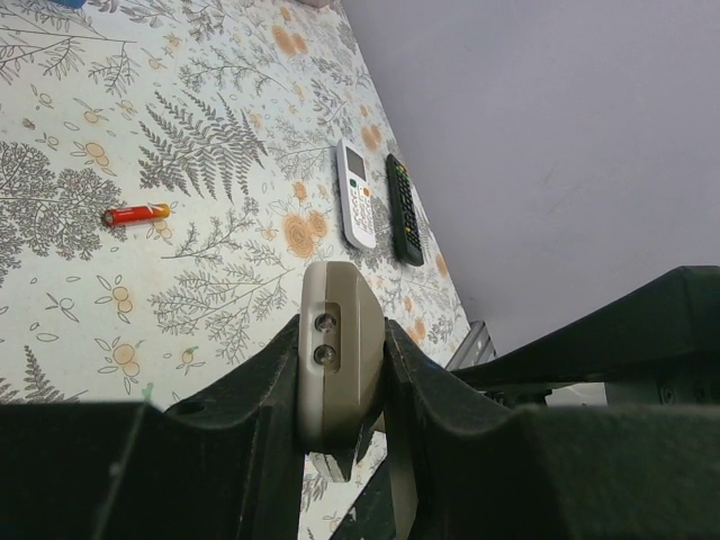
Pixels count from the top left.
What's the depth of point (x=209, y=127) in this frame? 14.8 in
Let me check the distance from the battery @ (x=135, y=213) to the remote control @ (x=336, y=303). 8.7 in
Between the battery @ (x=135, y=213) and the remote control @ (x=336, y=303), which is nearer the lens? the remote control
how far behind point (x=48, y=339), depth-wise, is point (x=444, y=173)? 21.5 in
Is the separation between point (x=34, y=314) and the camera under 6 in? no
